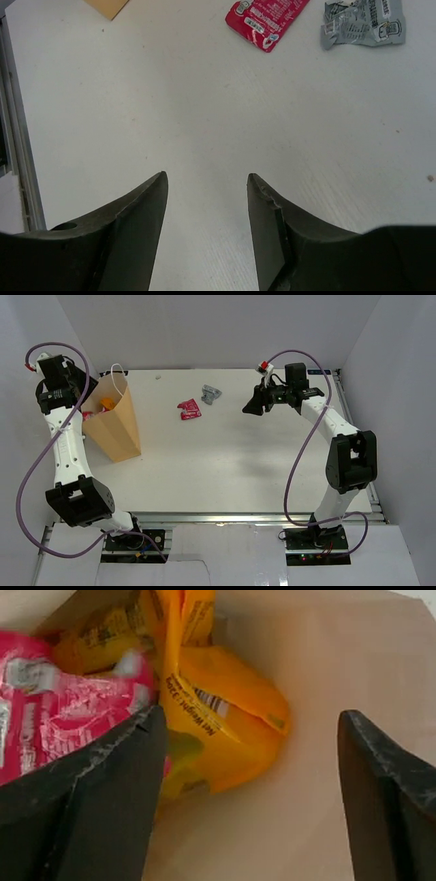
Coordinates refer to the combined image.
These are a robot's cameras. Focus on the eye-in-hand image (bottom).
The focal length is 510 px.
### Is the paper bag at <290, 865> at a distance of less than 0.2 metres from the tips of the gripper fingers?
Yes.

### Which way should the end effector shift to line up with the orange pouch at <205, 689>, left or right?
Left.

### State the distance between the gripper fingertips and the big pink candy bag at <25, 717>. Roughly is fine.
0.13 metres.

